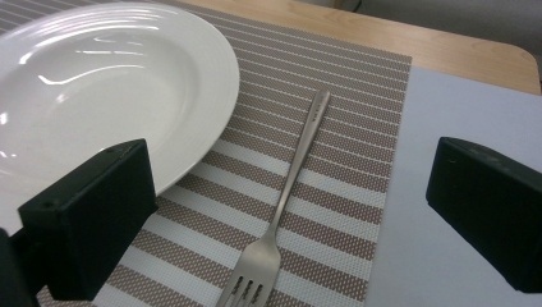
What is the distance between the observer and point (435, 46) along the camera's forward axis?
11.85 inches

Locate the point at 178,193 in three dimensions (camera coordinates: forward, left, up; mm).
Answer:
(188, 62, -27)

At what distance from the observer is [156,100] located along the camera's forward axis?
0.224 meters

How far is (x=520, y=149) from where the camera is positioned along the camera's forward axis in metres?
0.204

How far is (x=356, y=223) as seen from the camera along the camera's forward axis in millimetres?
175

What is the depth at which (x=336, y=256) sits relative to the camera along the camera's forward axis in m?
0.164

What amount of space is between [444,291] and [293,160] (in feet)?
0.380

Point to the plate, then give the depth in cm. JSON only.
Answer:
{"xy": [109, 82], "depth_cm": 23.5}

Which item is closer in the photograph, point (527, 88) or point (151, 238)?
point (151, 238)

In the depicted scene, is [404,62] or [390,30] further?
[390,30]

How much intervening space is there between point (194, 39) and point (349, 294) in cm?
21.4

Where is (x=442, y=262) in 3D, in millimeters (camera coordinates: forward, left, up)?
(162, -101, -64)

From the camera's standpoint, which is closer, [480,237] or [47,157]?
[480,237]

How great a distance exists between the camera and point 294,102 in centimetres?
23.2

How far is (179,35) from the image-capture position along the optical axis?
0.231m

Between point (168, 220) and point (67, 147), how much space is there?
99 mm

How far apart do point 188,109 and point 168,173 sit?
0.063 metres

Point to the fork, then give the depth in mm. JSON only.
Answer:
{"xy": [297, 166], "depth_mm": 192}

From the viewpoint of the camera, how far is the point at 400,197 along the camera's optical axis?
18.5 centimetres
